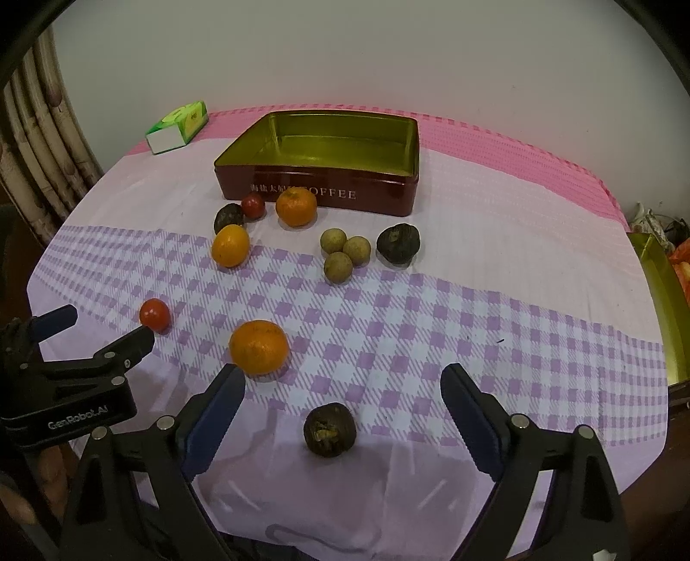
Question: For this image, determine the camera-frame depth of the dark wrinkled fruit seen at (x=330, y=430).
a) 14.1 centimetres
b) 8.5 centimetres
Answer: a) 14.1 centimetres

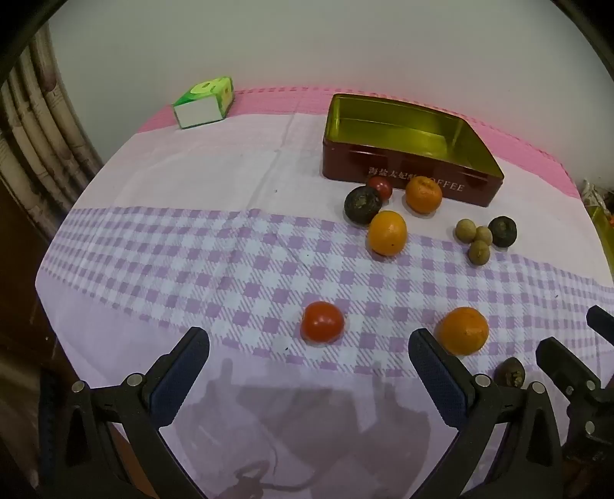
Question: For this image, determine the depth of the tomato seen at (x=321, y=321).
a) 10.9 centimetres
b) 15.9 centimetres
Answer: b) 15.9 centimetres

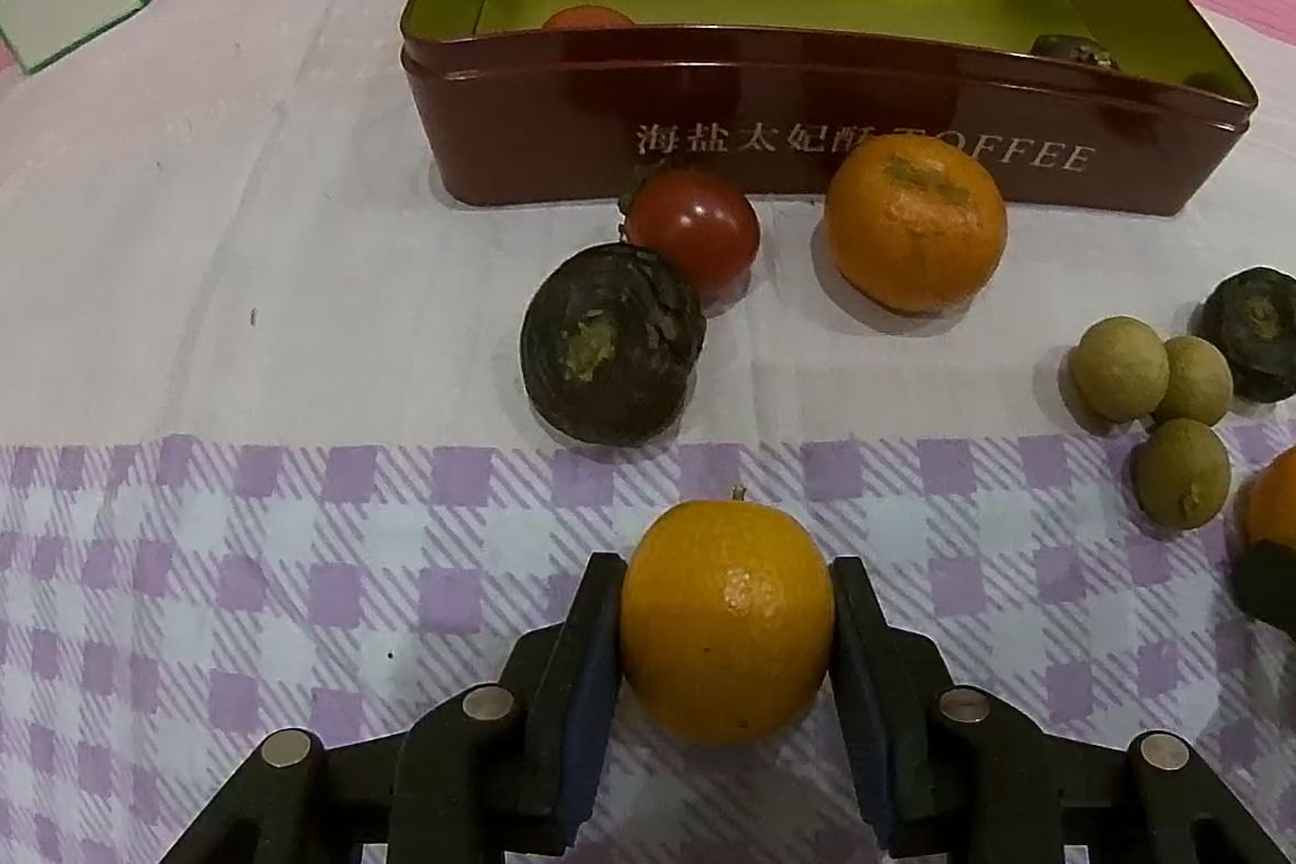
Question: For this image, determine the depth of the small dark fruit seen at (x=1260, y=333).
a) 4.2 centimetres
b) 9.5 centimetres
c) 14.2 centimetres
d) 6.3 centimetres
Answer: c) 14.2 centimetres

